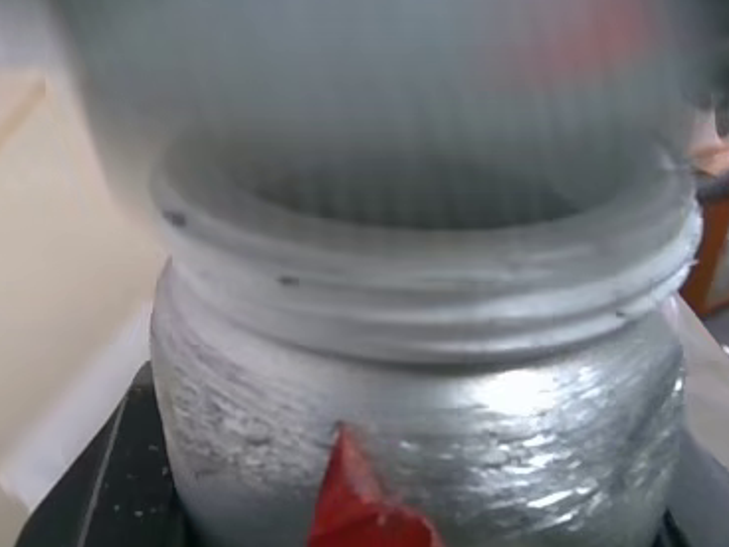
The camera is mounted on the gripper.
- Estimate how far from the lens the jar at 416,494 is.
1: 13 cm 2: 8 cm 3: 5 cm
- 3
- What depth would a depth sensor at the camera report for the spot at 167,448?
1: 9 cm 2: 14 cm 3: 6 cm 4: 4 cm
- 3
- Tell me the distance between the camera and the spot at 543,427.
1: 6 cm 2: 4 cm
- 1
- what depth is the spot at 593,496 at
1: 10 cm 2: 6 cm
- 2
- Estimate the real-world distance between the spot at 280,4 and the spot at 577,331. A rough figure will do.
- 4 cm.
